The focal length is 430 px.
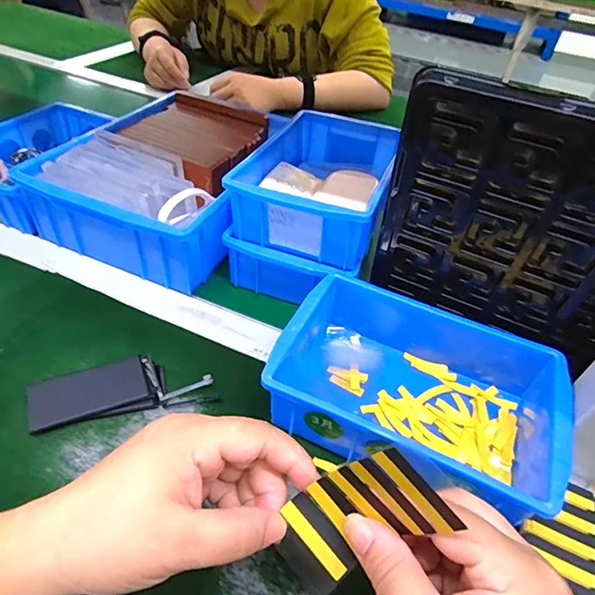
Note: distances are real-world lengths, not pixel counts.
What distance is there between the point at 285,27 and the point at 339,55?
0.419ft

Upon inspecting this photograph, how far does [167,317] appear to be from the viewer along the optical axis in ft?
1.33

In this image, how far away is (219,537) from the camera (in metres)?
0.18

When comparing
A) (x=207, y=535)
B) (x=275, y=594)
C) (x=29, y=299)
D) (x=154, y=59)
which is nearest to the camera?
(x=207, y=535)

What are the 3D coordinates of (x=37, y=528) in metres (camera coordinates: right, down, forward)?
(-0.103, 0.092, 0.173)

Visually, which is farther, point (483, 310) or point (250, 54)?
point (250, 54)

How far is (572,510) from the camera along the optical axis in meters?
0.29

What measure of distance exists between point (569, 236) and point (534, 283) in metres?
0.05

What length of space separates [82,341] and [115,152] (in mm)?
214

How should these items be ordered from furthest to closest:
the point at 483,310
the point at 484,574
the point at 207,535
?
the point at 483,310 > the point at 207,535 > the point at 484,574

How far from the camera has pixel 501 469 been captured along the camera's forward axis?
0.31m

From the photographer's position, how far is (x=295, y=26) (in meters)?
0.85

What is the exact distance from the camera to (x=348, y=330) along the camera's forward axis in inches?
15.94

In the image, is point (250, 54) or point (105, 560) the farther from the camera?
point (250, 54)

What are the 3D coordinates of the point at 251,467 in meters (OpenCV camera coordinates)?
(-0.023, 0.085, 0.217)

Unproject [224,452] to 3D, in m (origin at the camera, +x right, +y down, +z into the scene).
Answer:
(-0.033, 0.070, 0.195)

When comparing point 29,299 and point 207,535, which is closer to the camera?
point 207,535

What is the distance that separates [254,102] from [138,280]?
0.46 meters

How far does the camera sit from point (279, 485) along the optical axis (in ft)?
0.70

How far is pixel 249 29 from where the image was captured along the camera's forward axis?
0.89m

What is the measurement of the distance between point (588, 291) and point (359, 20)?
2.301 feet

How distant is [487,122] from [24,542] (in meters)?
0.31

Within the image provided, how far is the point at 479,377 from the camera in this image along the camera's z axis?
0.37 meters
